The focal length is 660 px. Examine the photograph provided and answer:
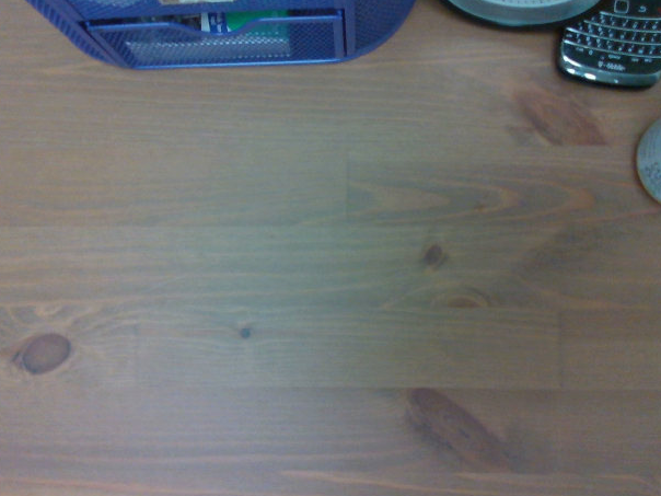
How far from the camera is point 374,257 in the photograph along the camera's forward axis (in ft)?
1.380

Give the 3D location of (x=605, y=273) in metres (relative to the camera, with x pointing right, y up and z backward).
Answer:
(0.170, -0.015, -0.413)

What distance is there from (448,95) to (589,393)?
0.669ft

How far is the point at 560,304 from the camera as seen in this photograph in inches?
16.25

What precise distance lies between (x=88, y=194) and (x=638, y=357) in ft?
1.178

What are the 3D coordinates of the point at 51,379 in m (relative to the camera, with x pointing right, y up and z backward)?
(-0.175, -0.083, -0.421)

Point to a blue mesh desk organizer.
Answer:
(225, 32)

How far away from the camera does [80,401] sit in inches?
16.51

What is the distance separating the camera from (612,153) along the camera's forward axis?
41.9 centimetres

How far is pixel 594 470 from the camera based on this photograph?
402 millimetres

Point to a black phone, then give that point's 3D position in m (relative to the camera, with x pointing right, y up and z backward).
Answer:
[614,45], at (0.173, 0.123, -0.408)

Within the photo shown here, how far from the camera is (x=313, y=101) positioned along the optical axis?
432 millimetres

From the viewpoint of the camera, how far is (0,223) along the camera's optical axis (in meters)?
0.432

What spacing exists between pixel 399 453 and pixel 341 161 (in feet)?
0.610

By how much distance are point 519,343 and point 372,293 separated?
95mm

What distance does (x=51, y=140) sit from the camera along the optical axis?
0.436 metres
